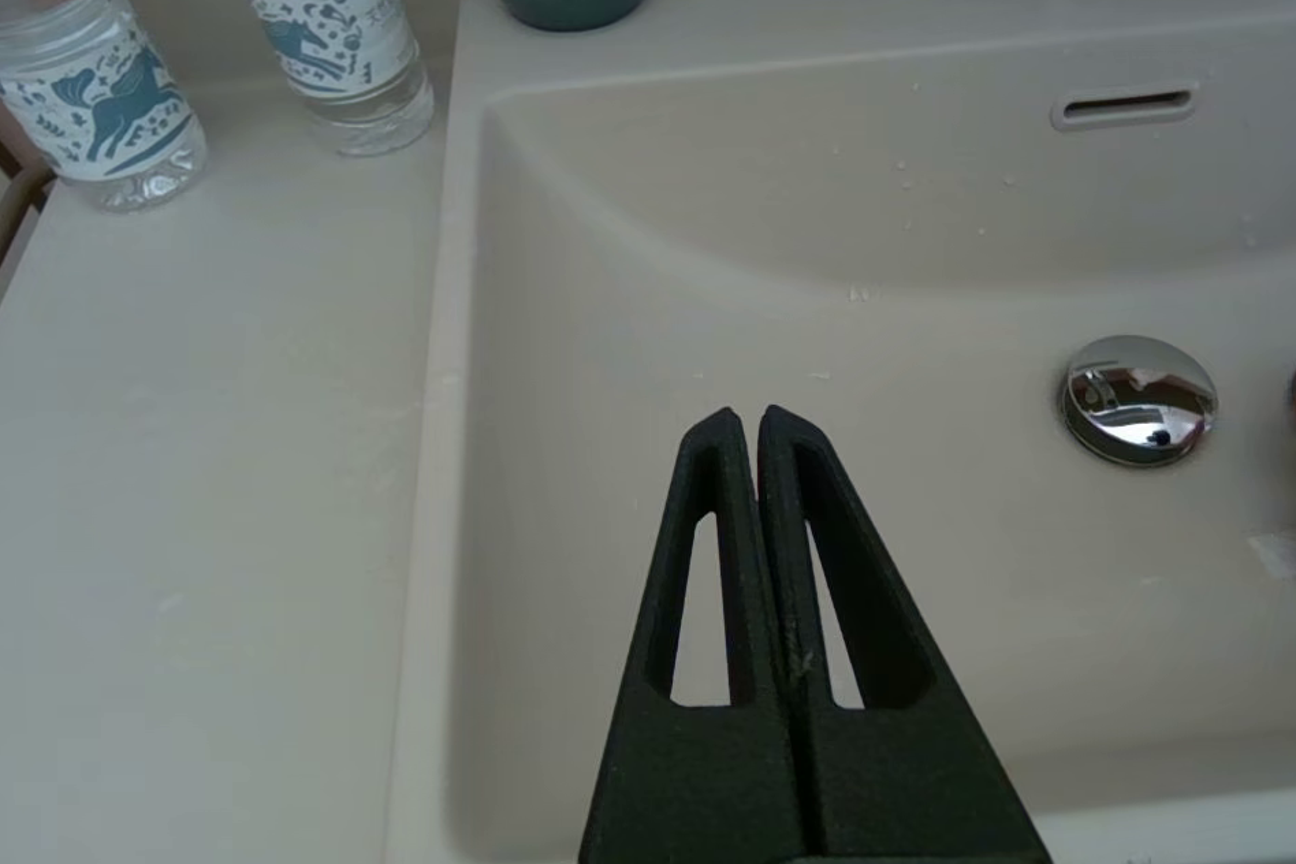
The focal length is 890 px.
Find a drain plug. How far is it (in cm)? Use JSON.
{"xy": [1138, 397], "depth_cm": 41.0}
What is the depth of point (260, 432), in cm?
36.7
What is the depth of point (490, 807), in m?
0.24
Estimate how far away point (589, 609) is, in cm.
33.3
